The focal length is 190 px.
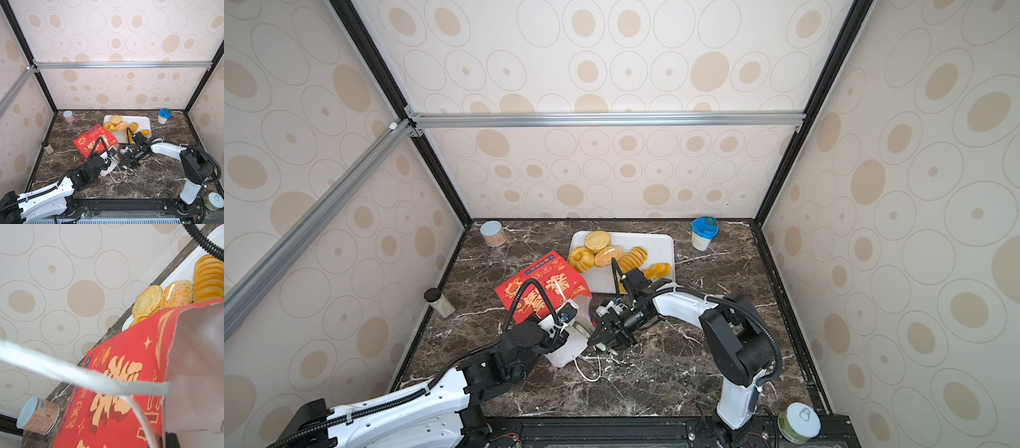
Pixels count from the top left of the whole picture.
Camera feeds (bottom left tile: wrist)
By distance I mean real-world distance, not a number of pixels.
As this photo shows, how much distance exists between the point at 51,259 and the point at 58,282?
0.056 meters

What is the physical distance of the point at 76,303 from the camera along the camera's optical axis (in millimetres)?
604

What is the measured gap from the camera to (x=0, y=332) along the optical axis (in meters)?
0.601

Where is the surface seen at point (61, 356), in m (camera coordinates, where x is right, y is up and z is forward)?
(-0.145, -0.061, 0.665)

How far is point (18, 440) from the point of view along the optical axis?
702mm

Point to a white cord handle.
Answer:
(69, 372)

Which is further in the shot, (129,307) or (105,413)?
(129,307)

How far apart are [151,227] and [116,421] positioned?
22.34 inches

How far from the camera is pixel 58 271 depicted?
22.18 inches

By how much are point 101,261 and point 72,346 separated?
0.849 ft

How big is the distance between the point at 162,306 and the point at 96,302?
283 millimetres

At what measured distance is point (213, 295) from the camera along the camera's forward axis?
30.9cm

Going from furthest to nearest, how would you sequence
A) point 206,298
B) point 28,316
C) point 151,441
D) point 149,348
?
point 28,316 > point 206,298 > point 149,348 > point 151,441

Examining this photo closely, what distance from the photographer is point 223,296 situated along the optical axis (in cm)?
30.7

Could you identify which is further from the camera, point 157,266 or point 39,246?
point 157,266

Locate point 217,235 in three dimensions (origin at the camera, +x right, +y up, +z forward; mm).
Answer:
(272, 246, 442)

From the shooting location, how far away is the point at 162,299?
1.225 feet

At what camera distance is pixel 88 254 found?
0.558 meters
